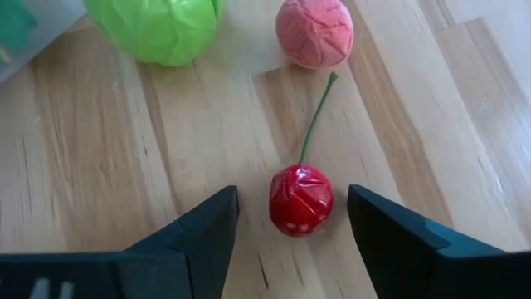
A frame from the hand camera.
the red cherry at (301, 194) width estimate ... 2.3 cm
direct distance the green fruit at (161, 29)–the red cherry at (301, 194) ... 7.4 cm
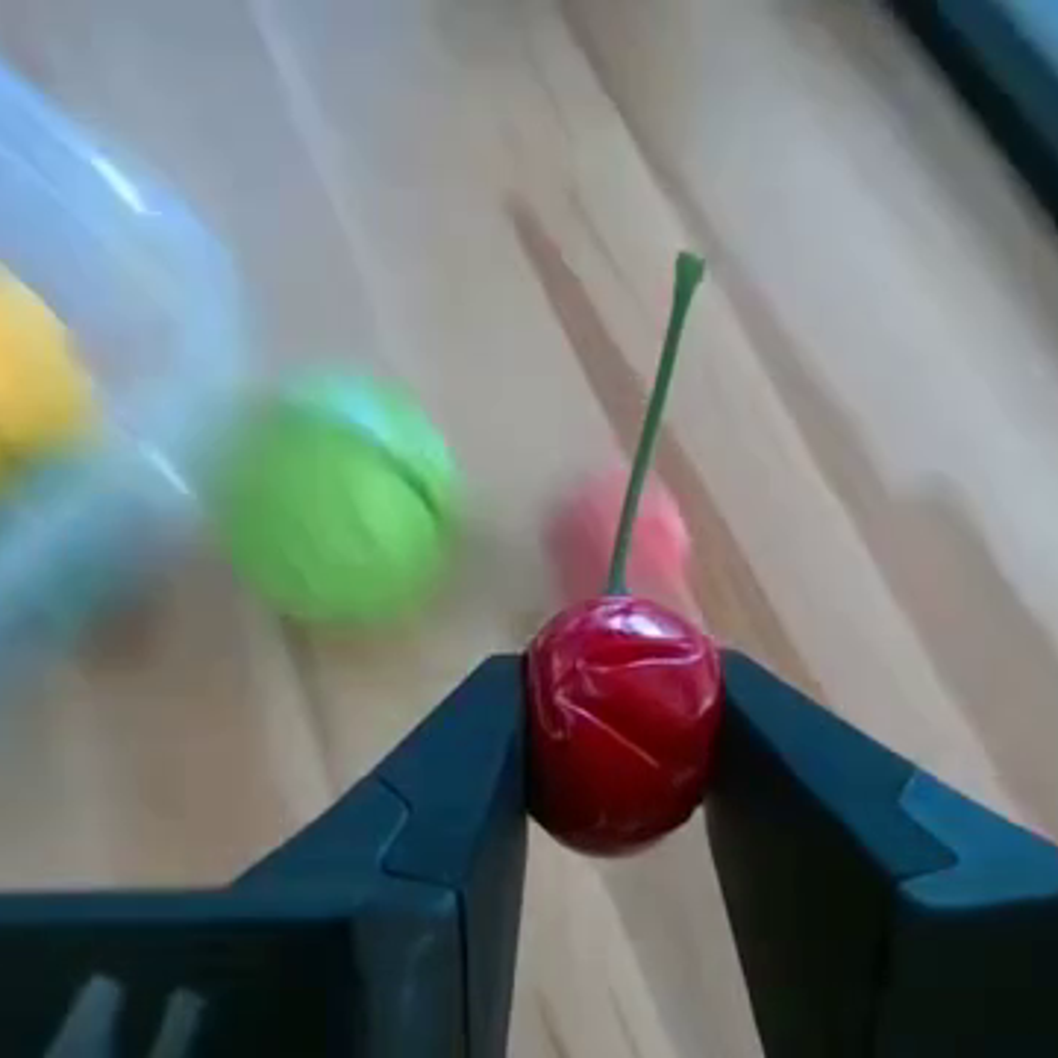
the green fruit at (333, 501) width estimate ... 4.7 cm
direct distance the red cherry at (621, 659)–the green fruit at (333, 501) ... 10.8 cm
